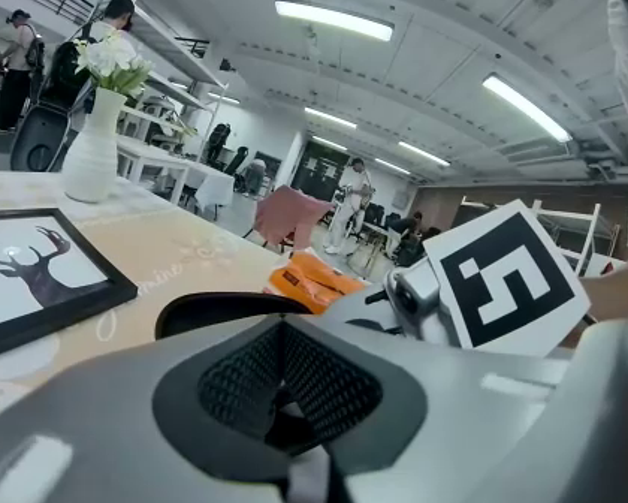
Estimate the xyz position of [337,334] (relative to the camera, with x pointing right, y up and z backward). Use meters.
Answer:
(0.010, -0.034, -0.093)

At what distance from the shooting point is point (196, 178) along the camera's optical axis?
2030 millimetres

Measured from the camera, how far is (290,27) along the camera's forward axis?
1909 millimetres

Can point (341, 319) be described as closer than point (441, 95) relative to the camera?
Yes

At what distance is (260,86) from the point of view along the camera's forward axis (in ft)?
11.26

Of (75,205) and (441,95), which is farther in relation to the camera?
(441,95)

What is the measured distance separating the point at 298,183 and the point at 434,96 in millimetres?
2702

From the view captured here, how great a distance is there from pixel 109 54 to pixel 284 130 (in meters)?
4.11

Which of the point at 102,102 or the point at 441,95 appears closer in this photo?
the point at 102,102

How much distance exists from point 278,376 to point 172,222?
1.156 ft

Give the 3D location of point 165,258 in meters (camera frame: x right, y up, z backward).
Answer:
(-0.193, -0.015, -0.257)

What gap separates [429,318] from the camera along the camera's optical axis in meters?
0.12

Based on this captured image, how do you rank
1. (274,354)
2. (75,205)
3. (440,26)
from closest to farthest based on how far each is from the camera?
(274,354) < (75,205) < (440,26)

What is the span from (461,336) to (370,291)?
7.4cm

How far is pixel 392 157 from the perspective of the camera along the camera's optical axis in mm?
4206

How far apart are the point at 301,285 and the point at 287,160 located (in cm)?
397.9

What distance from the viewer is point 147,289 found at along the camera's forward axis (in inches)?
7.77

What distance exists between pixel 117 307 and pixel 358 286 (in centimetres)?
28.4

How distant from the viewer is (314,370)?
0.286ft

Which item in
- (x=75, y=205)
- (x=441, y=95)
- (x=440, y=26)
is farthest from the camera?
(x=441, y=95)

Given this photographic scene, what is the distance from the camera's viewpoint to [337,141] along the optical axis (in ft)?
13.17

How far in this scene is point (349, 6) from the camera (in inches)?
55.07

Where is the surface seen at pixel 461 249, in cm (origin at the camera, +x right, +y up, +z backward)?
(8.1, -0.1, -11.7)
